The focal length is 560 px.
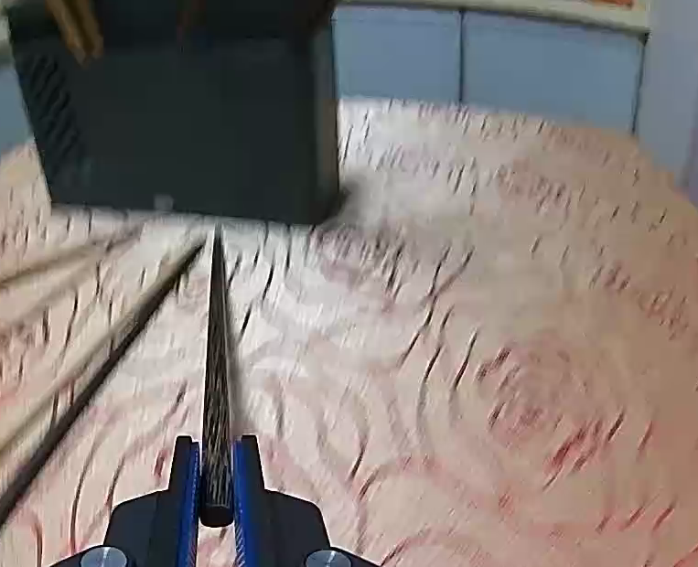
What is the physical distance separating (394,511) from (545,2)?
107.5 cm

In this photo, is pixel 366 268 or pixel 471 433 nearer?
pixel 471 433

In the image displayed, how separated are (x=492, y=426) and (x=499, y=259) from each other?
0.131 metres

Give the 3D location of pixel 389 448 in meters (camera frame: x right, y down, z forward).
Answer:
(0.017, 0.062, 0.207)

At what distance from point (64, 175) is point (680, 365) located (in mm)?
405

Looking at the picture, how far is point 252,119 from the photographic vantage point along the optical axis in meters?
0.311

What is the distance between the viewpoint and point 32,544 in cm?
15.7

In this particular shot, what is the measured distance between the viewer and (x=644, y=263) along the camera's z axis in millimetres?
329

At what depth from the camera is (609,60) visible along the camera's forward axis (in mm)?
995

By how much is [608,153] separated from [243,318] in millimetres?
405

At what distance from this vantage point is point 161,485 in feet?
0.612

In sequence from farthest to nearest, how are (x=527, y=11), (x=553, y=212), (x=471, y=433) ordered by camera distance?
(x=527, y=11) → (x=553, y=212) → (x=471, y=433)

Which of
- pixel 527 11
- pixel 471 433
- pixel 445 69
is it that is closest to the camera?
pixel 471 433

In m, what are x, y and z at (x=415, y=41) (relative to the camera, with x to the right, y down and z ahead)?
(0.153, -0.481, 1.059)

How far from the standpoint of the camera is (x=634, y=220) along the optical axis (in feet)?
1.245

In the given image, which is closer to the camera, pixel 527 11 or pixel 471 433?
pixel 471 433

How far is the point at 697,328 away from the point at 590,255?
0.086 metres

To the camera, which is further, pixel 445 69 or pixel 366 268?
pixel 445 69

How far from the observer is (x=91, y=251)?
32.6cm

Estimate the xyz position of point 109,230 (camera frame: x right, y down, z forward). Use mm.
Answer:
(-158, -37, 350)

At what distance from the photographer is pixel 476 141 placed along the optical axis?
1.617 feet

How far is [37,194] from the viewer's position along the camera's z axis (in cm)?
40.6

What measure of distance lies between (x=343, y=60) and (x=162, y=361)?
100.1 centimetres
